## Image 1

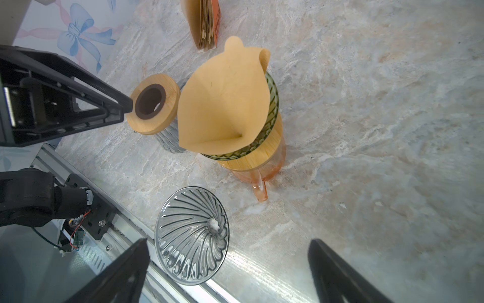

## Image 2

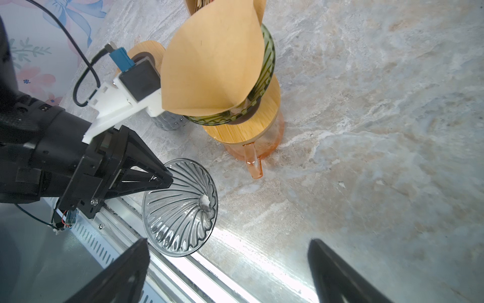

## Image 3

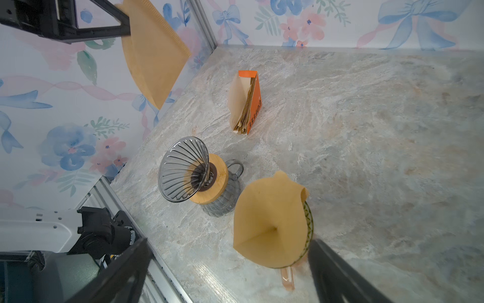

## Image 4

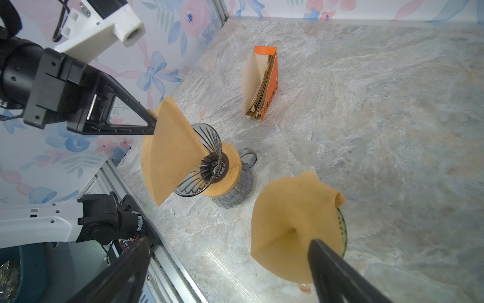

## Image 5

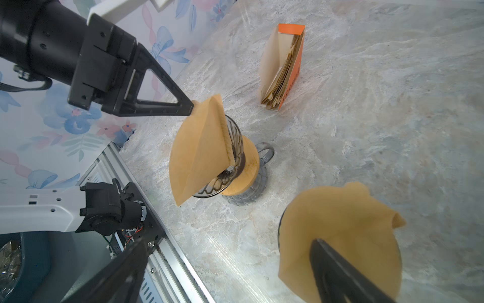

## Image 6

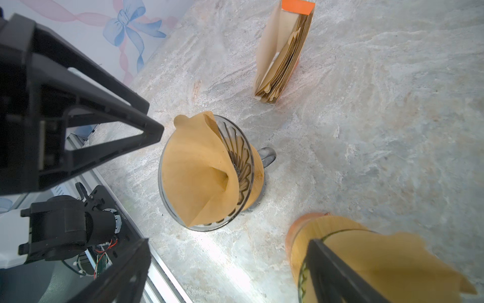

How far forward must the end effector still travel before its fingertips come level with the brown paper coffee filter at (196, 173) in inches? Looks like 4 inches.
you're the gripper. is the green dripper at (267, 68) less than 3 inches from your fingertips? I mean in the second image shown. No
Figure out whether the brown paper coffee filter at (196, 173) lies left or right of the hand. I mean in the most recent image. Left!
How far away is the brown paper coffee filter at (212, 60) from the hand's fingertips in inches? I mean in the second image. About 5 inches from the brown paper coffee filter at (212, 60).
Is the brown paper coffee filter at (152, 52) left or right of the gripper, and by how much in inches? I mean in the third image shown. Estimate: 4 inches to the left.
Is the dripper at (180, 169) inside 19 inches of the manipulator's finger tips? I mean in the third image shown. Yes
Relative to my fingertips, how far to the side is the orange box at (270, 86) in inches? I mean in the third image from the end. 4 inches to the right or so.
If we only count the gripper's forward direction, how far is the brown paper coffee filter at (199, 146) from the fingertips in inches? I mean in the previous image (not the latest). Close to 4 inches.
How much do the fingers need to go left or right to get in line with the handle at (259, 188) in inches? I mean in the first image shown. About 2 inches to the right, I think.
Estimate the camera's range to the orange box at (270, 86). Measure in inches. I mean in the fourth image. Roughly 16 inches from the viewpoint.
